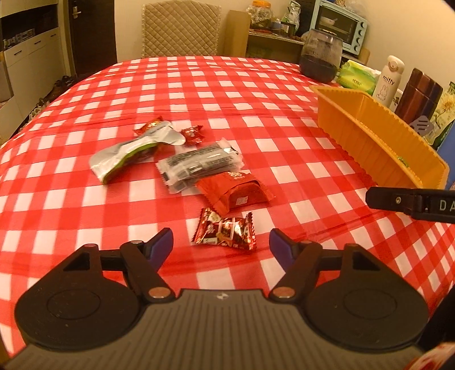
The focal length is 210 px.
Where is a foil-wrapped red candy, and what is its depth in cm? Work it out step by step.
Location: (231, 231)
Edge pixels: (197, 224), (254, 231)
Span in the image = sqrt((254 - 197)^2 + (231 - 224)^2) = 57 px
Actual span: about 4.9 cm
Depth = focal length * actual span / span in the image = 210 * 4.9 / 57 = 18.1 cm
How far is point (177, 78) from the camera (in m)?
0.420
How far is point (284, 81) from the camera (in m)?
0.480
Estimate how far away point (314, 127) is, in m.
0.336
